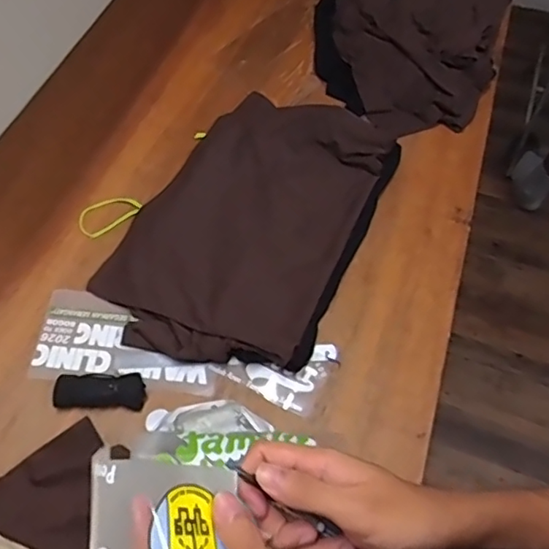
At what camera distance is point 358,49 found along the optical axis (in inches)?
44.05

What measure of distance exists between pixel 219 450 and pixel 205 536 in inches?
15.45

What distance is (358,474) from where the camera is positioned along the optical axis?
34.6cm

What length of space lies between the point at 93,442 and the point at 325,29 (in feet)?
3.10

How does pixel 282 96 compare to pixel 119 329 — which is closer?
pixel 119 329

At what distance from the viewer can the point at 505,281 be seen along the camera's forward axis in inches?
73.42

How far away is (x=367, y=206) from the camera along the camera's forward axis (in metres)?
0.98

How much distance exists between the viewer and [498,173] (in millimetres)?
2057

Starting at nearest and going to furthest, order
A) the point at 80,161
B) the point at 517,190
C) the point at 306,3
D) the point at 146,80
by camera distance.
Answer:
the point at 80,161, the point at 146,80, the point at 306,3, the point at 517,190

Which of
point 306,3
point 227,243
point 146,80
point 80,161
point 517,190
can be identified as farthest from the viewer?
point 517,190

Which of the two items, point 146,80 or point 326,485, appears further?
point 146,80

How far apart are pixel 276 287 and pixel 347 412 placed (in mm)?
219

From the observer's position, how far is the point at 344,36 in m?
1.14

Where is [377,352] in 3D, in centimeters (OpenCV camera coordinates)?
(15.6, 11.8, 86.5)

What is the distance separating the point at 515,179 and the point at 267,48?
1.24 metres

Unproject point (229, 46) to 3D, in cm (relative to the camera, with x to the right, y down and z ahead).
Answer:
(-10.0, -50.7, 119.9)

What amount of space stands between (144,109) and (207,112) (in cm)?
13.4

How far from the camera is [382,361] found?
2.815ft

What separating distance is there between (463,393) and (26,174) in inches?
52.49

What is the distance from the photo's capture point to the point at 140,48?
120.2 centimetres

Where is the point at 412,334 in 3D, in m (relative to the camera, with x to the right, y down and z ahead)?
(0.214, 0.093, 0.884)

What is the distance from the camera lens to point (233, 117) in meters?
1.08

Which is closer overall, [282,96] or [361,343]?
[361,343]
